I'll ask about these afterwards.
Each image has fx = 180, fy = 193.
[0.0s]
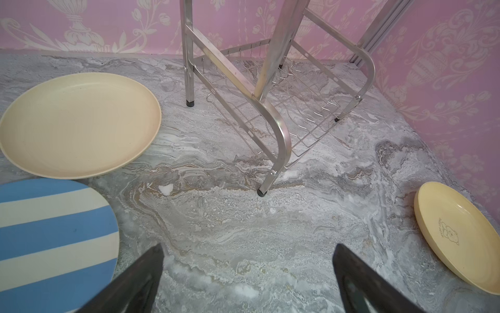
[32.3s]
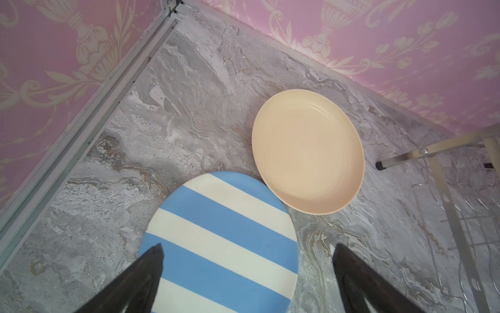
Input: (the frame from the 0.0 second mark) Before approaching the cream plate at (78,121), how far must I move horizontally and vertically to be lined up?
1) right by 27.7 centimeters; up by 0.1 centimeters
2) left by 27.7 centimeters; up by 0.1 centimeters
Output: 2) left by 27.7 centimeters; up by 0.1 centimeters
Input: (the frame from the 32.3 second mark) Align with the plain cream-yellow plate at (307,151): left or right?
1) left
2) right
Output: 2) right
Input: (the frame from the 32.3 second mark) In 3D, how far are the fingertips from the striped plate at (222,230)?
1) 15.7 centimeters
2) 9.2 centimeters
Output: 1) 15.7 centimeters
